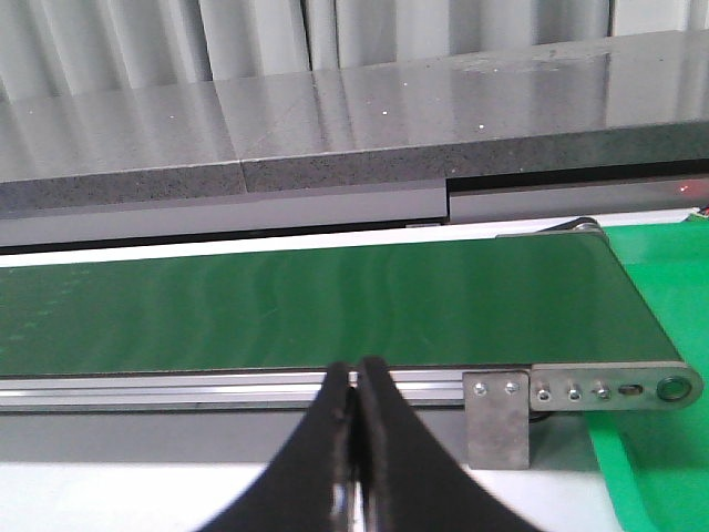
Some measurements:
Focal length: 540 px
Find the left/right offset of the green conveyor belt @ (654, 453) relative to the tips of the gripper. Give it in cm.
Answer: right by 16.6 centimeters
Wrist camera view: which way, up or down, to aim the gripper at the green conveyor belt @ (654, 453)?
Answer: down
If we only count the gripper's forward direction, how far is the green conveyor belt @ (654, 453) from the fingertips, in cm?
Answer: about 15.3 centimeters
